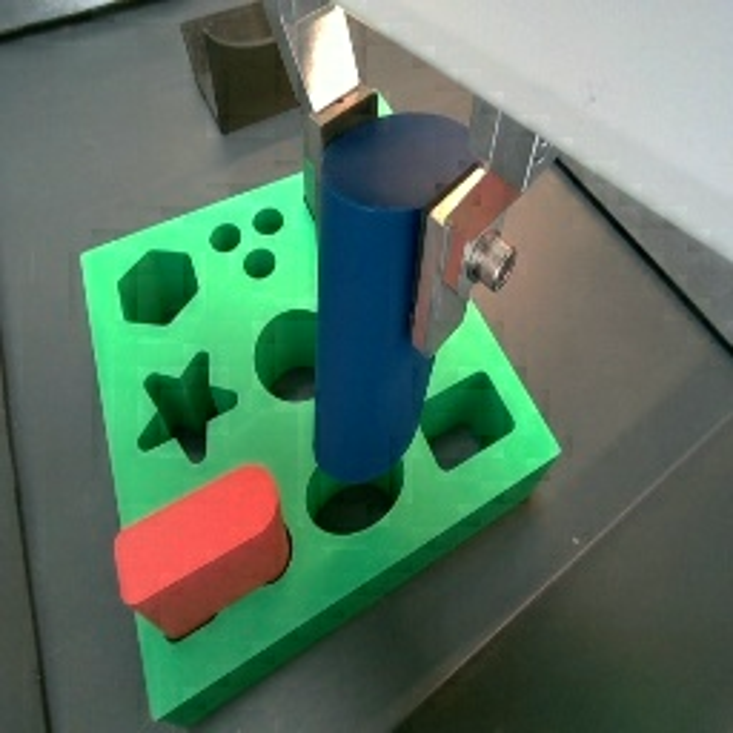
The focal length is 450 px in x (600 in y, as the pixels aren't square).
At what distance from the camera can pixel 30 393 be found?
1.021 ft

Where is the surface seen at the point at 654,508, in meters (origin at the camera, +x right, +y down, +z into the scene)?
(0.183, 0.064, 0.275)

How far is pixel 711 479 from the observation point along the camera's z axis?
0.258 m

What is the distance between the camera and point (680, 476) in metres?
0.291

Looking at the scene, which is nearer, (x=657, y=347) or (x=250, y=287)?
(x=250, y=287)

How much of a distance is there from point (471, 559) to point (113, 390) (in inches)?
8.90

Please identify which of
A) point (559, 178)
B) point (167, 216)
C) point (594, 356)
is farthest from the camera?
point (559, 178)

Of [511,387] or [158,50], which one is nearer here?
[511,387]

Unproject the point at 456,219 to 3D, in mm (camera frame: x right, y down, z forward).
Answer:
(23, -27, 105)

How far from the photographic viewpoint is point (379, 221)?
4.42 inches

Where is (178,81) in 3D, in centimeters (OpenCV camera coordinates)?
(-19.3, -23.3, 48.0)

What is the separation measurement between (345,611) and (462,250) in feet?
0.581

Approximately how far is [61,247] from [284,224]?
20.1 cm

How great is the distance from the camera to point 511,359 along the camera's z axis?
1.120 feet

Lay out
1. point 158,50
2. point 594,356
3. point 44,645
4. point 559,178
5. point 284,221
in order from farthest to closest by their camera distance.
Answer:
point 158,50 > point 559,178 > point 594,356 > point 284,221 > point 44,645

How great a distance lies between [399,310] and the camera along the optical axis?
137mm

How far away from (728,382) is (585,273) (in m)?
0.121

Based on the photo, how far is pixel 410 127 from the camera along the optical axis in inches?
5.30

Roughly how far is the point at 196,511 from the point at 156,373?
0.110m

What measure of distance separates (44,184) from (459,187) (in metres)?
0.435

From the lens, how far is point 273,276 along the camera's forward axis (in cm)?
30.1

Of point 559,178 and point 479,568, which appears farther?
point 559,178

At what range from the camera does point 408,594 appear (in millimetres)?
265
